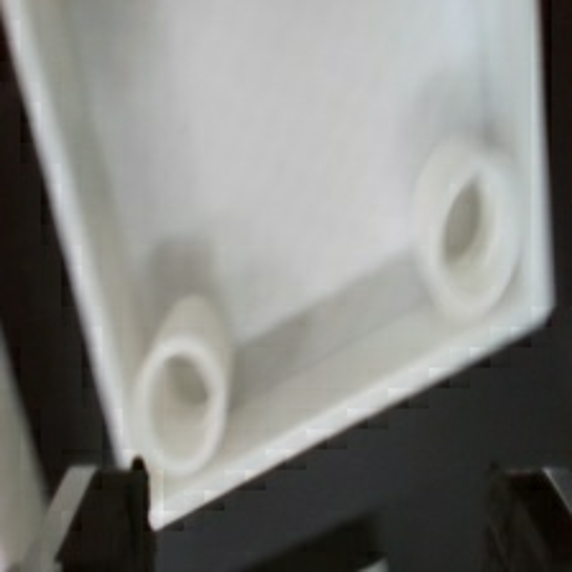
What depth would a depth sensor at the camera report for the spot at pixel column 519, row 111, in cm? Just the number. 16.2
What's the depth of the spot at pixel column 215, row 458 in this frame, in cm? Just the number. 17.3
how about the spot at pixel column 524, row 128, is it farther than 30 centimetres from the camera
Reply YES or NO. NO.
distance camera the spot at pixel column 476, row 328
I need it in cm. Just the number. 16.5
